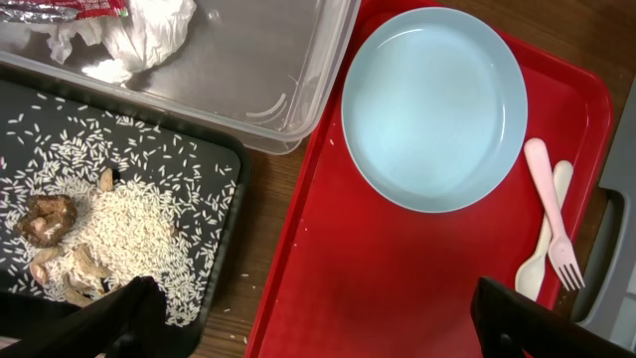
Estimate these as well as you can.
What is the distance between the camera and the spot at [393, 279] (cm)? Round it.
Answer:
32 centimeters
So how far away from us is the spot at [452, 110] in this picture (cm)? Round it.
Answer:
32 centimeters
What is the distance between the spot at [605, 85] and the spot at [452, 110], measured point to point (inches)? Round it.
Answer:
7 inches
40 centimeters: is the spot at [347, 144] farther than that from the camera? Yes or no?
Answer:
No
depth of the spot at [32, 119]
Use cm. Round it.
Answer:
25 centimeters
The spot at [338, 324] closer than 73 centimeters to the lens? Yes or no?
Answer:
Yes
